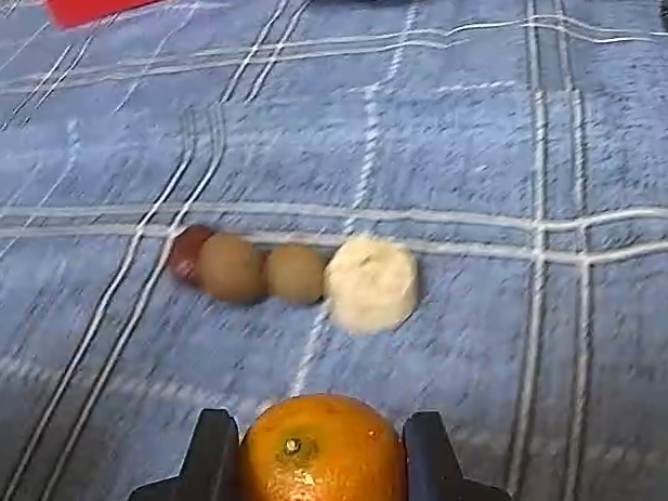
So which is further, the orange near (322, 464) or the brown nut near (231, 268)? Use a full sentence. Between the orange near (322, 464) and the brown nut near (231, 268), the one lying at greater depth is the brown nut.
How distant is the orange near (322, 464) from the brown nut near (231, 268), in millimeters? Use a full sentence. The brown nut near (231, 268) and the orange near (322, 464) are 122 millimeters apart.
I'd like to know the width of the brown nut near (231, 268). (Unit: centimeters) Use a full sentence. The brown nut near (231, 268) has a width of 2.4 centimeters.
